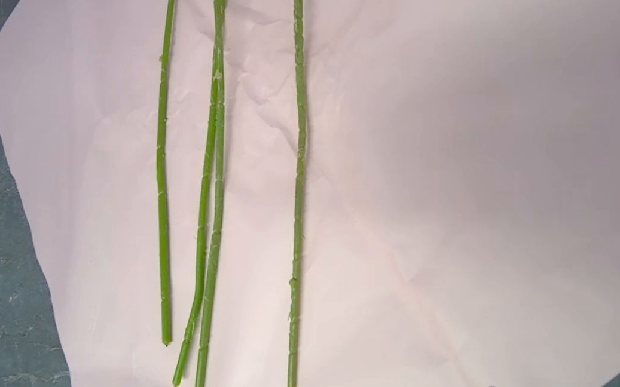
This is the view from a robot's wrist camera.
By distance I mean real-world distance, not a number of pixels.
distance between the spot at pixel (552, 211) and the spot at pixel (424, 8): 12.6 cm
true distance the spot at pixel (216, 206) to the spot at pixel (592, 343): 22.6 cm
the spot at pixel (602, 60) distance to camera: 19.3 cm
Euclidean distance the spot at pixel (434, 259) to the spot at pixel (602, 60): 12.1 cm
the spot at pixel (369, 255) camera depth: 23.3 cm
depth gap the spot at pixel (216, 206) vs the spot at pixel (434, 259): 6.8 cm
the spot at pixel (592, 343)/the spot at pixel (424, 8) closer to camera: the spot at pixel (592, 343)
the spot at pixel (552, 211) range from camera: 19.6 cm
